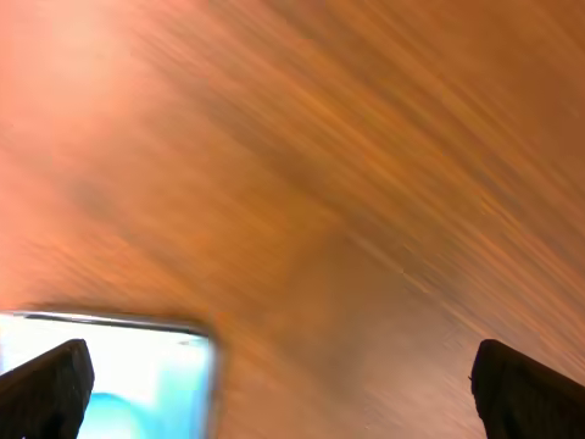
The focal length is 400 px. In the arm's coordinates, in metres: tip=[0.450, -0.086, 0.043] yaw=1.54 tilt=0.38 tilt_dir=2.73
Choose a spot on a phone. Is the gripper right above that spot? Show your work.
Phone: pixel (155, 360)
Going straight down, the gripper lands at: (263, 296)
Gap right in the picture ≈ -0.039 m
Gap up in the picture ≈ -0.023 m
Picture right, in the arm's axes = (cos(yaw), sin(yaw)) = (cos(1.54), sin(1.54)) = (0.031, 1.000)
Picture up, in the arm's axes = (-sin(yaw), cos(yaw)) = (-1.000, 0.031)
Move = gap right × picture right + gap up × picture up = -0.039 × (0.031, 1.000) + (-0.023) × (-1.000, 0.031) = (0.022, -0.040) m
New position = tip + move = (0.450, -0.086) + (0.022, -0.040) = (0.472, -0.126) m
Distance to move = √(0.022² + (-0.040)²) = 0.046 m
Lined up (within 0.02 m)? 0.046 ≥ 0.02, so no
